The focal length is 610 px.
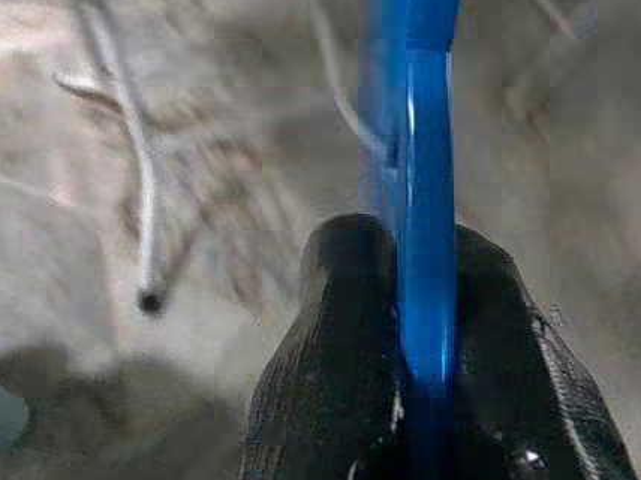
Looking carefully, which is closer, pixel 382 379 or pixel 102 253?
pixel 382 379

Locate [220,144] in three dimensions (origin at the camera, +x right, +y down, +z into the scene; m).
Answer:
(-0.190, -0.184, 1.169)

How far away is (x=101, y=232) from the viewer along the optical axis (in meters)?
1.049

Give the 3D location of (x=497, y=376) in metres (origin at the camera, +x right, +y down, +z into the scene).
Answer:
(0.018, 0.014, 0.061)

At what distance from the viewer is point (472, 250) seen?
0.077 m

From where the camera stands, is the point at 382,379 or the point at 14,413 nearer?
the point at 382,379

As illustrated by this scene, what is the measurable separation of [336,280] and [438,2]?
0.038 m

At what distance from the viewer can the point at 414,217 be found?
0.069 m

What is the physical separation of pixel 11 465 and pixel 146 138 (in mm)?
593

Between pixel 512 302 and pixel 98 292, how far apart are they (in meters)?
0.993

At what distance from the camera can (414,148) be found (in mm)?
72

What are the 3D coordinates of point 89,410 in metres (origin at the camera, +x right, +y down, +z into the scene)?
(-0.331, 0.244, 0.906)

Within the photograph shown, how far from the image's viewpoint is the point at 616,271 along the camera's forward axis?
3.236 ft

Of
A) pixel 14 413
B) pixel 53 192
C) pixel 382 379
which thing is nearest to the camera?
pixel 382 379

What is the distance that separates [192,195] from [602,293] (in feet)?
2.361

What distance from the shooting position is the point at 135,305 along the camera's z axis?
972 millimetres

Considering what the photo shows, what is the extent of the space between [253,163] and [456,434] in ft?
3.605

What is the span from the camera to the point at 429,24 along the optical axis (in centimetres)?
7.6

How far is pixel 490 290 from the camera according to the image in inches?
2.76

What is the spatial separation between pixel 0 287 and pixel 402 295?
1062mm

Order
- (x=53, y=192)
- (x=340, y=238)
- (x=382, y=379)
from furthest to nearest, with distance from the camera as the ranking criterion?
(x=53, y=192) → (x=340, y=238) → (x=382, y=379)

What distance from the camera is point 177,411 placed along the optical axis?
898 millimetres
